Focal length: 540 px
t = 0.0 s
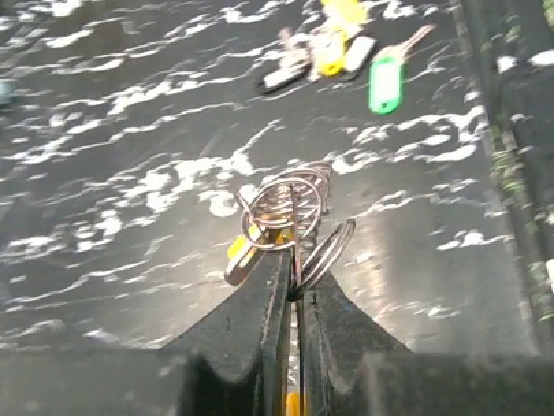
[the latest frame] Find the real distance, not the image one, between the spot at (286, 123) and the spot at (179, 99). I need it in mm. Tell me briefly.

Roughly 116 millimeters in a straight line.

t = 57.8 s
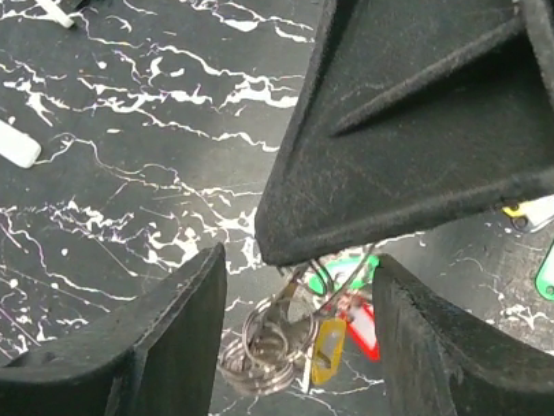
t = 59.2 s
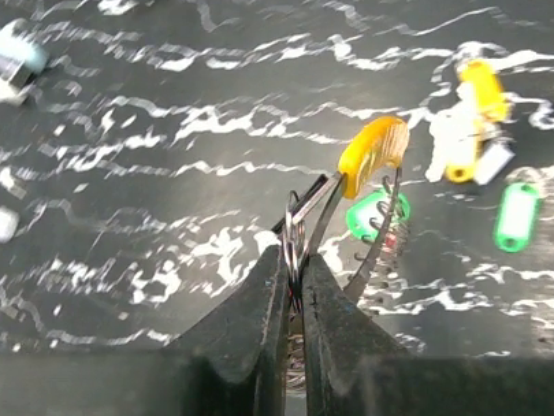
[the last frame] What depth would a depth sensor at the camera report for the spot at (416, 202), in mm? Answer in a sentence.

It's roughly 384 millimeters from the lens.

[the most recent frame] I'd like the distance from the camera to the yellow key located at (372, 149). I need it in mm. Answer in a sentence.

I'd say 167 millimeters.

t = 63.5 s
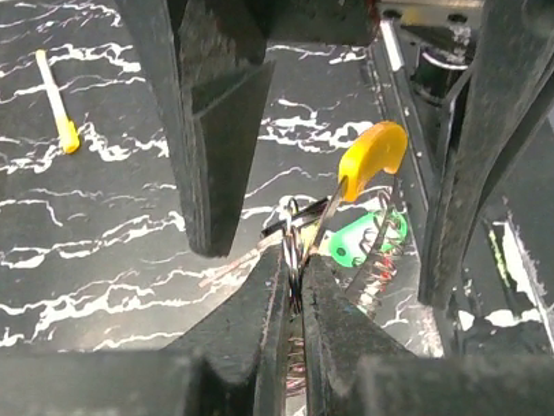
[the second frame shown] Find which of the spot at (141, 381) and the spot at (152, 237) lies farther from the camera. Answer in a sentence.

The spot at (152, 237) is further away.

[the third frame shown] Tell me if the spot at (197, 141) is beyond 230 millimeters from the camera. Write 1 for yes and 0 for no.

1

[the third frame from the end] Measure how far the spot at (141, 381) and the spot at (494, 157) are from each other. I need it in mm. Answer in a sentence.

That's roughly 64 millimeters.

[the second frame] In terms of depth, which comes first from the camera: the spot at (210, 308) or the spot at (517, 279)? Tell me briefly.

The spot at (210, 308), it seems.

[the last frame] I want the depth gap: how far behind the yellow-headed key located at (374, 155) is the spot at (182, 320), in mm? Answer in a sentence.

Depth difference is 278 millimeters.

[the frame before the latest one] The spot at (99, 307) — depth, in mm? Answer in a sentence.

It's about 436 millimeters away.

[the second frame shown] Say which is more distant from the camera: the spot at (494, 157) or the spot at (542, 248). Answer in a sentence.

The more distant is the spot at (542, 248).

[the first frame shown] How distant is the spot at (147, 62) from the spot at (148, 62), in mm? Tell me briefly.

Somewhere around 2 millimeters.

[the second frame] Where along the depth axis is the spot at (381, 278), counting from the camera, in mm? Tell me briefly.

Roughly 129 millimeters from the viewpoint.

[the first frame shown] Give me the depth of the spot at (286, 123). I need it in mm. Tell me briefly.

Looks like 437 millimeters.

